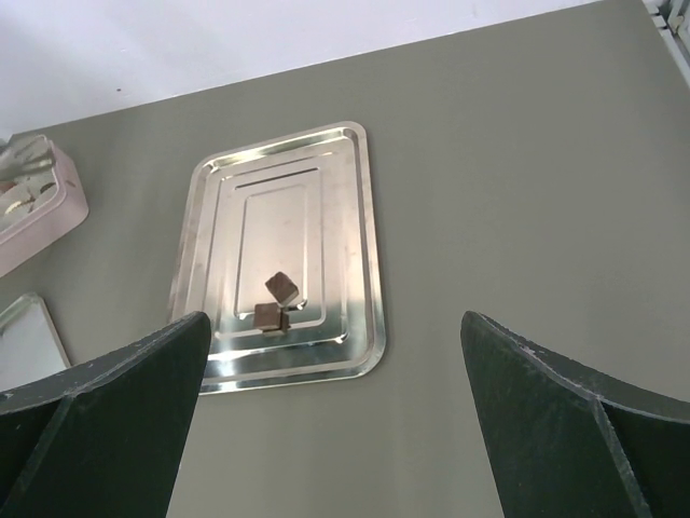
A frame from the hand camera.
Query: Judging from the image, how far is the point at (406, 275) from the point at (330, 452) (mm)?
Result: 189 millimeters
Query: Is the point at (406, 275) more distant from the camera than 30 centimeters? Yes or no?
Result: yes
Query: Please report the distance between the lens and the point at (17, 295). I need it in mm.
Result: 601 millimeters
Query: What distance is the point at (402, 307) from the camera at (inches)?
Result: 17.0 inches
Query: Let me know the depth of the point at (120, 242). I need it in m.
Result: 0.596 meters
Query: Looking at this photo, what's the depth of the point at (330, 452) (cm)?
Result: 38.3 centimeters
